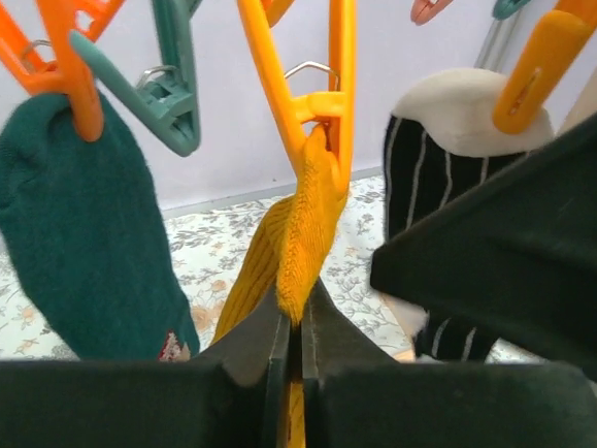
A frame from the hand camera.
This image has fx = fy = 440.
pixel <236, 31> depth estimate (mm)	546
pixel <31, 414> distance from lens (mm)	31
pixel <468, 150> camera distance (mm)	183
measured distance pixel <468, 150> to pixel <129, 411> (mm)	179
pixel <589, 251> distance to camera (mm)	86
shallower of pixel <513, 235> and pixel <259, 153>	pixel <513, 235>
